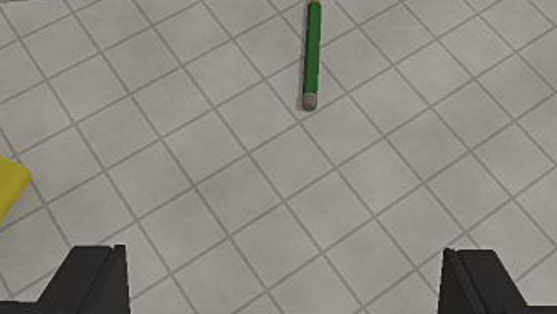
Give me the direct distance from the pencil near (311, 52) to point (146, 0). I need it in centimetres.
They're about 12.2 centimetres apart.
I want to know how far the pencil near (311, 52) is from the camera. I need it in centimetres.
Roughly 43.4 centimetres.
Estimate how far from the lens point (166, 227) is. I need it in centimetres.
Depth: 39.1 centimetres.
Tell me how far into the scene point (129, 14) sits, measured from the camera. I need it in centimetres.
It's roughly 45.6 centimetres from the lens.
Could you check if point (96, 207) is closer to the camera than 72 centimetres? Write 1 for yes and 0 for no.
1
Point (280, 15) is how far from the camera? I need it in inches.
That's 18.0 inches.
